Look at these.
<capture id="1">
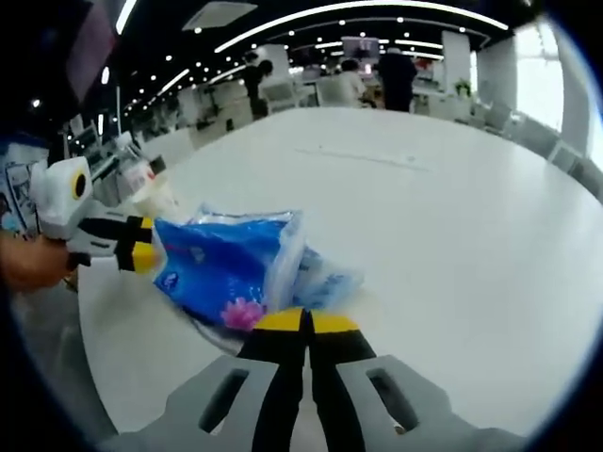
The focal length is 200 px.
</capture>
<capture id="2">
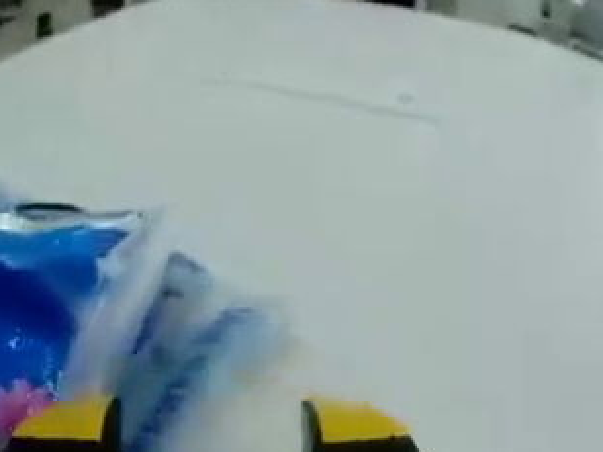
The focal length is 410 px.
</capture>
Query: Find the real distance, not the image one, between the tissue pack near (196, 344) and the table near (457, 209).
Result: about 183 mm
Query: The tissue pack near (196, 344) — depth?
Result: about 160 mm
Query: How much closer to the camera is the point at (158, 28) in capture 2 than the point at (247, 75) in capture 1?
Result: 2033 mm
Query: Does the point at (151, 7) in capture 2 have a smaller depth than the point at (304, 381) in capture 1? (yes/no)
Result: no
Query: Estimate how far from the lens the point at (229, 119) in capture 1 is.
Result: about 4423 mm
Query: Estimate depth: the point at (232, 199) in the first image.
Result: about 310 mm
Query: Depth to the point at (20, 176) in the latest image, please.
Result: about 274 mm
